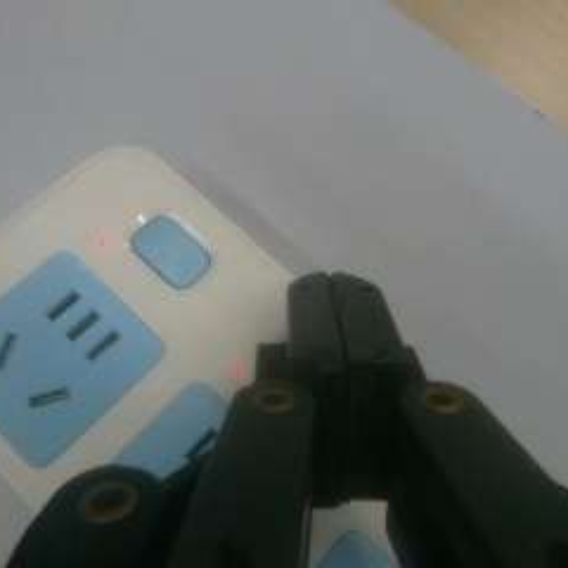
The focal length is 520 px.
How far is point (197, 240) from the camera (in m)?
0.12
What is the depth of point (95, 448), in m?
0.10
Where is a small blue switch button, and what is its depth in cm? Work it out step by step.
Pixel: (171, 249)
Opposite edges: (144, 224), (198, 277)
Size in pixels = √((198 - 144)² + (277 - 224)²) = 76 px
True size ≈ 1.8 cm
Distance = focal length · true size / size in pixels = 520 · 1.8 / 76 = 12.3 cm
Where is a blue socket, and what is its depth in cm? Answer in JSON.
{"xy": [48, 356], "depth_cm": 10.6}
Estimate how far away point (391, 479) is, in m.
0.08
